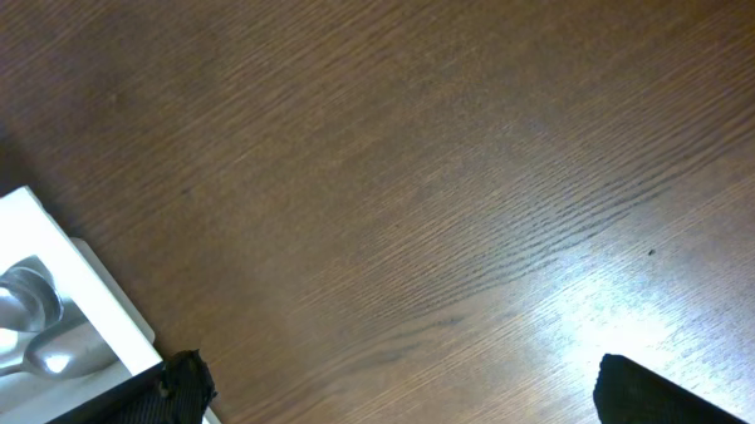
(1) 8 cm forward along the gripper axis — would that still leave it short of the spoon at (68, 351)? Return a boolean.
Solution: True
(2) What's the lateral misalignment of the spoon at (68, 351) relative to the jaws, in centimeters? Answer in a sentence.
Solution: Centering the tool tip on the spoon at (68, 351) calls for a sideways translation of 20.4 cm left.
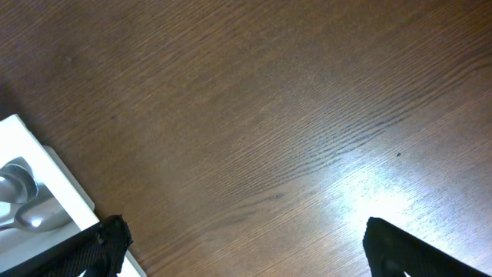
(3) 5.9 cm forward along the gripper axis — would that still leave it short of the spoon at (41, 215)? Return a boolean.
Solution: True
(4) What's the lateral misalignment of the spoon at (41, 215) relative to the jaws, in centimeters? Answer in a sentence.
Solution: Centering the tool tip on the spoon at (41, 215) calls for a sideways translation of 20.3 cm left.
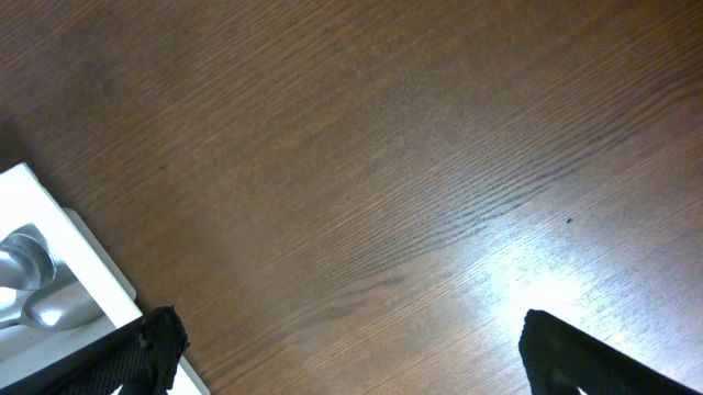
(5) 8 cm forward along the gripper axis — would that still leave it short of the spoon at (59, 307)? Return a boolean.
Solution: True
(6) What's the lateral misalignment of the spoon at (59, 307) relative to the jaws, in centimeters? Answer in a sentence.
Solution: Centering the tool tip on the spoon at (59, 307) calls for a sideways translation of 20.4 cm left.
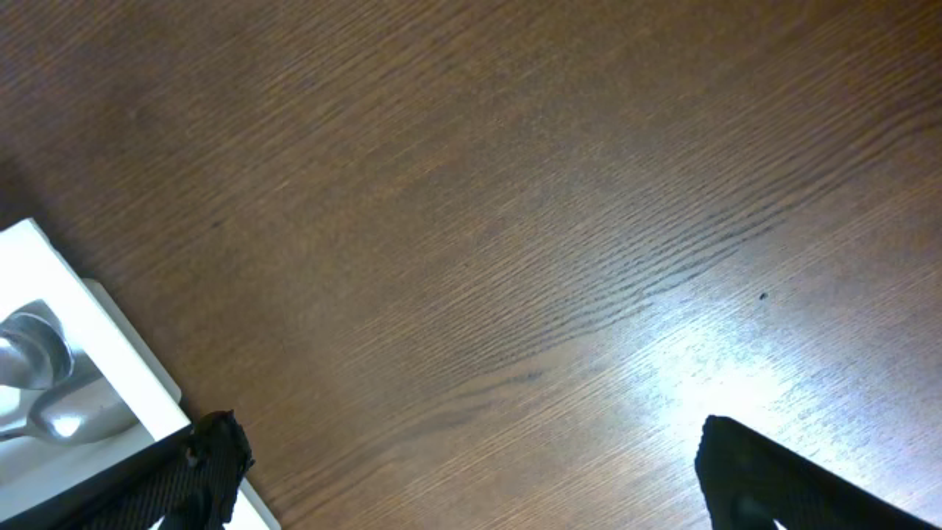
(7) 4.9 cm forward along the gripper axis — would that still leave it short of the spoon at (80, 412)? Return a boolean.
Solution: True
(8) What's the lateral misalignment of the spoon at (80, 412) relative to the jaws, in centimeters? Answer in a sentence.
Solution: Centering the tool tip on the spoon at (80, 412) calls for a sideways translation of 20.3 cm left.
